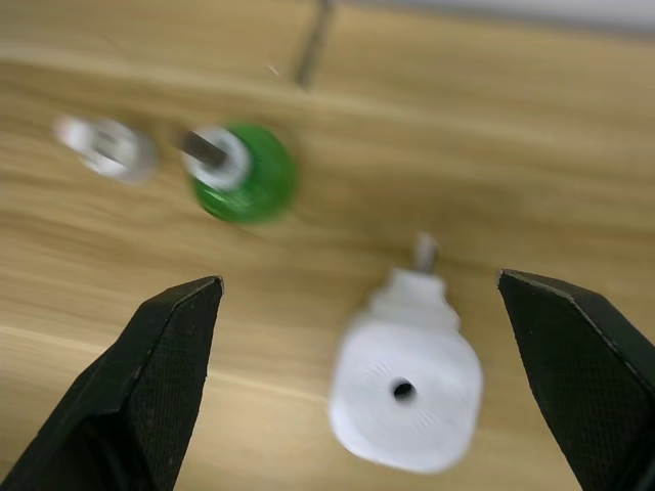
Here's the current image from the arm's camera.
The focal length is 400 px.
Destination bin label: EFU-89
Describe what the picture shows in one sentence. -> A black two-fingered gripper is held above a wood-grain surface with a rounded white plastic device, a green object with a white top and a small whitish object on it.
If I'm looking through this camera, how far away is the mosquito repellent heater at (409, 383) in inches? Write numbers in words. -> Six inches.
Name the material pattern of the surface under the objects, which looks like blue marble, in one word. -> Wood
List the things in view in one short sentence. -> There are two black gripper fingers, a rounded white plastic device, a green object with a white top, a small whitish object and a wood-grain surface.
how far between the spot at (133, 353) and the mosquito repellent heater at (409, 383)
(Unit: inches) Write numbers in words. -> Four inches.
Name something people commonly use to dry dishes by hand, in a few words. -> A tea towel
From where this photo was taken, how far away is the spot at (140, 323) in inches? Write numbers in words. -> Three inches.
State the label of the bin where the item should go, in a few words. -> Bin EFU-89
